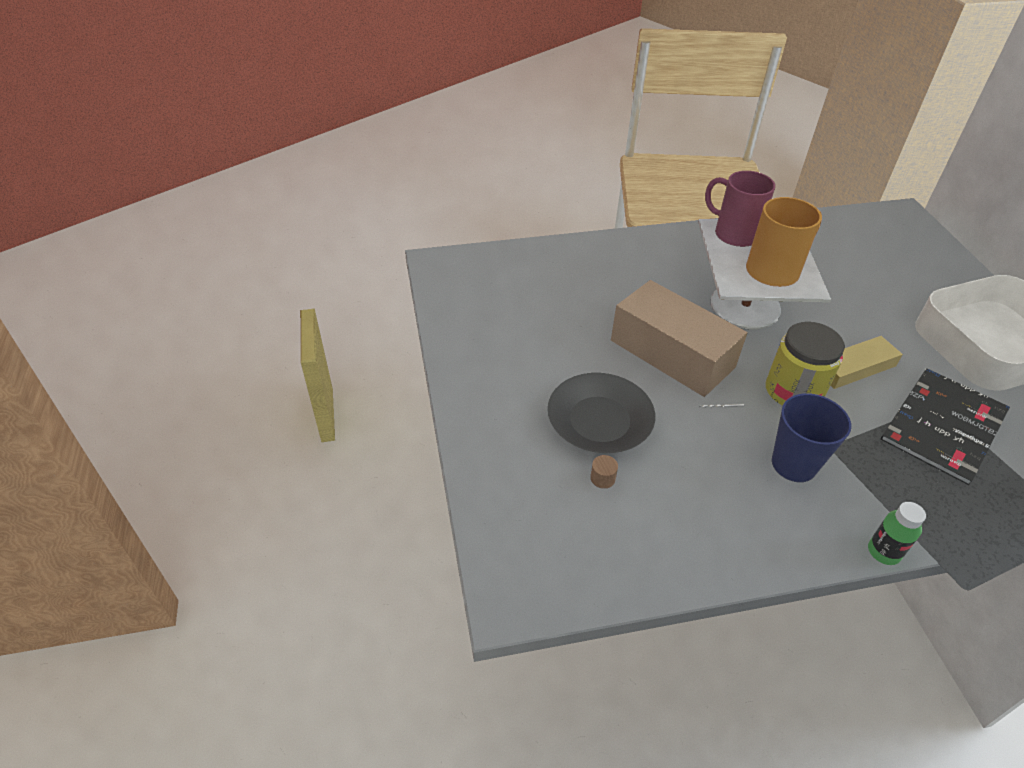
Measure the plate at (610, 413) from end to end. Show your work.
True size ≈ 15.7 cm
Opposite edges: (548, 413), (654, 413)
Size in the image = 654 - 548 = 106 px
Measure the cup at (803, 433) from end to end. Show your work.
True size ≈ 11.9 cm
Opposite edges: (775, 468), (831, 400)
Size in the image = sqrt((831 - 775)^2 + (468 - 400)^2) = 88 px
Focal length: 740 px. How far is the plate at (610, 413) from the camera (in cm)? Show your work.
Distance = focal length * true size / size in the image = 740 * 15.7 / 106 = 109.6 cm
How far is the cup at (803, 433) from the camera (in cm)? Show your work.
Distance = focal length * true size / size in the image = 740 * 11.9 / 88 = 100.1 cm
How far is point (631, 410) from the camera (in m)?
1.115
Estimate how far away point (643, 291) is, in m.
1.200
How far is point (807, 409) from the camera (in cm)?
103.1
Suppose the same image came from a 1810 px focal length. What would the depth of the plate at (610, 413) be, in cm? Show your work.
Distance = focal length * true size / size in the image = 1810 * 15.7 / 106 = 268.1 cm
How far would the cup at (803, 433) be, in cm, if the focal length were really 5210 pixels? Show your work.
Distance = focal length * true size / size in the image = 5210 * 11.9 / 88 = 704.5 cm
